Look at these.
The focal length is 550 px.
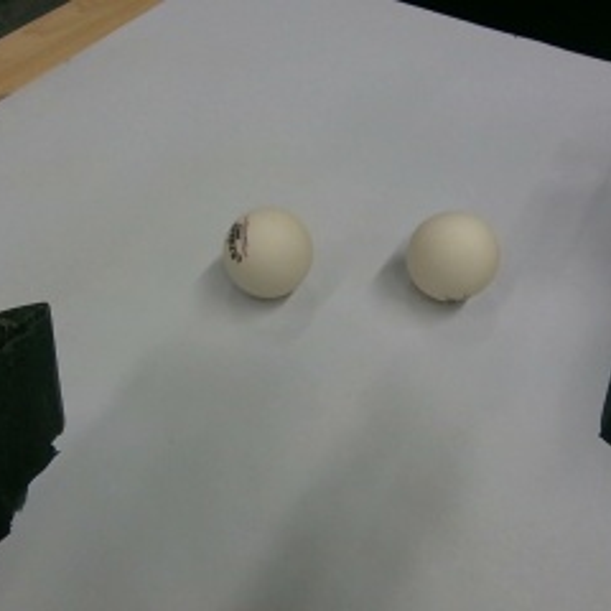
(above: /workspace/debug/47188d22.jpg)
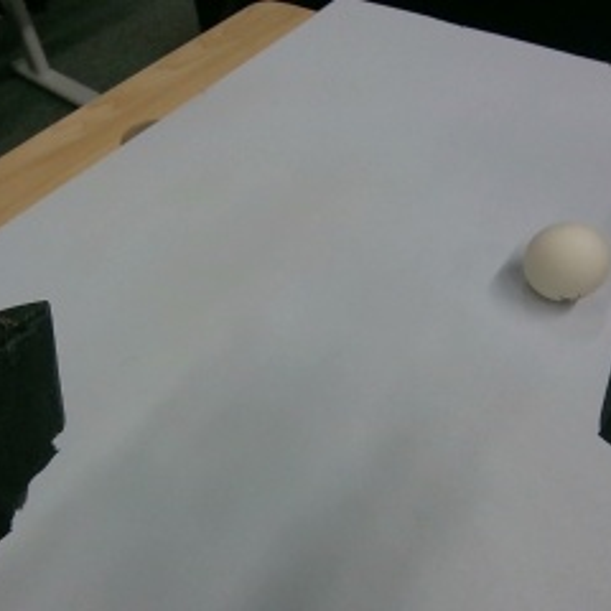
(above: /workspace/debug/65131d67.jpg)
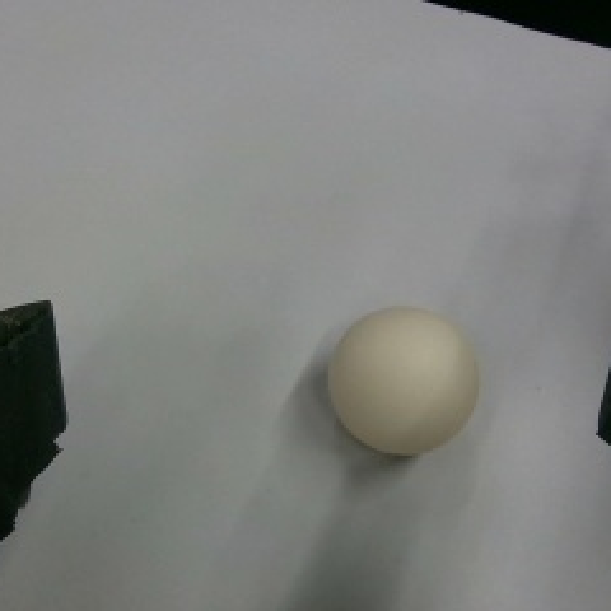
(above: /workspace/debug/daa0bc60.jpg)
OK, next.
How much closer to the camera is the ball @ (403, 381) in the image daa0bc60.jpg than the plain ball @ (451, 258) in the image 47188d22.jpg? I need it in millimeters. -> 97 mm.
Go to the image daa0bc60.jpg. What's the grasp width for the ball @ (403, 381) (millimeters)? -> 38 mm.
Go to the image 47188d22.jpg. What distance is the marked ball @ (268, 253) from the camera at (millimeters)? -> 231 mm.
